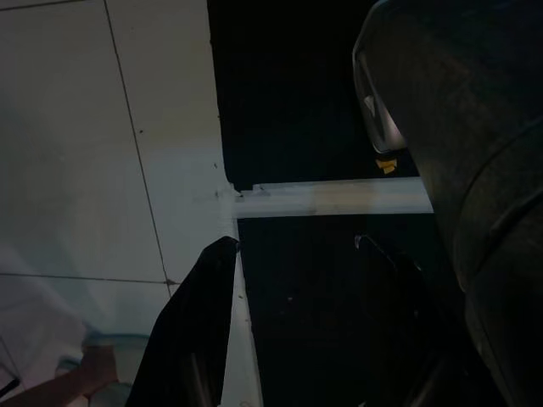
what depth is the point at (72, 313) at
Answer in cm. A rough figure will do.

78 cm

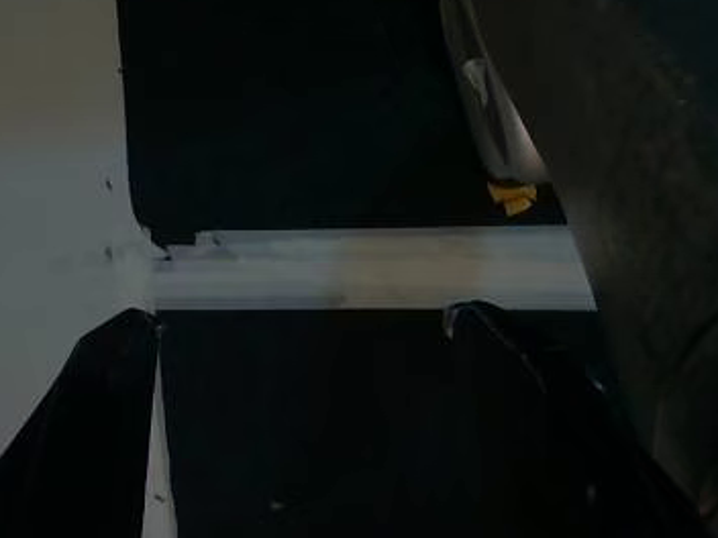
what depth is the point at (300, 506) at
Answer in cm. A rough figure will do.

62 cm

